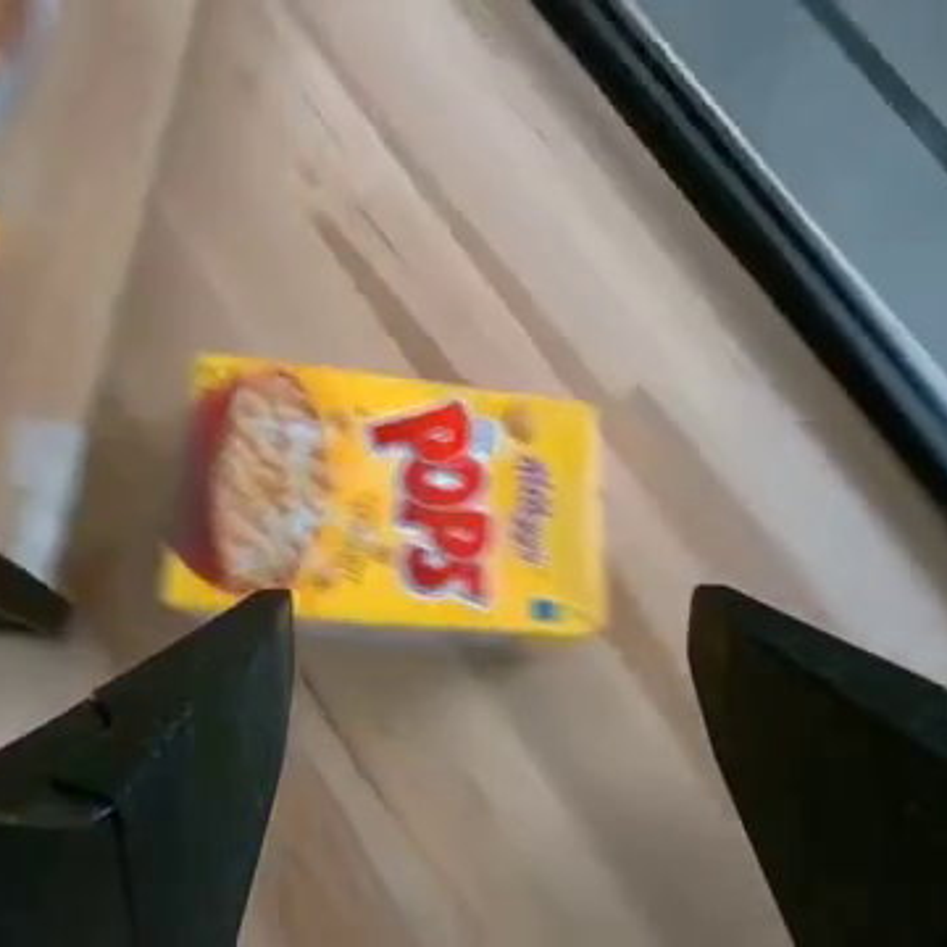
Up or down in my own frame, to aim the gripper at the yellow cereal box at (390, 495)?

Down.

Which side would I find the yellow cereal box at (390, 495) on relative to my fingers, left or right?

Left.

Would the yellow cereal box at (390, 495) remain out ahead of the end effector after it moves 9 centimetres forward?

Yes.

